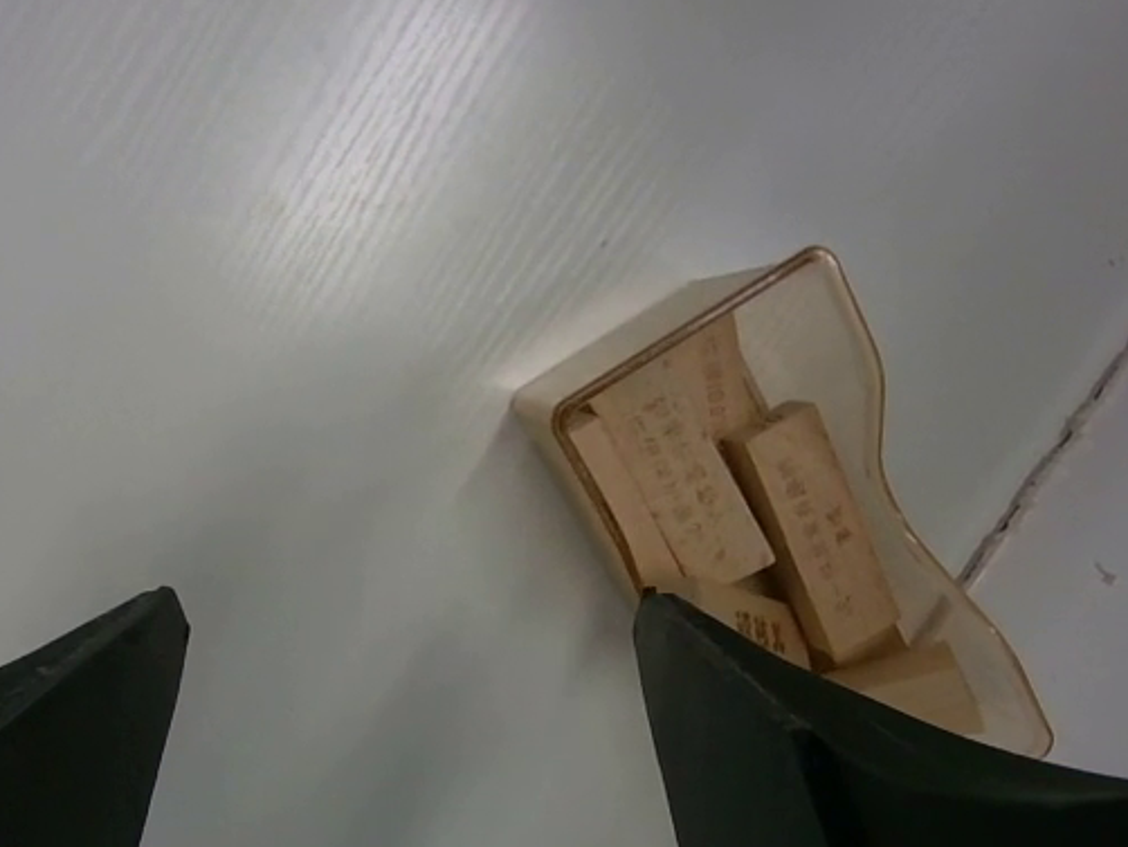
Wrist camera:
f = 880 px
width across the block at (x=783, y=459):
28 mm
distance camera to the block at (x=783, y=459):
250 mm
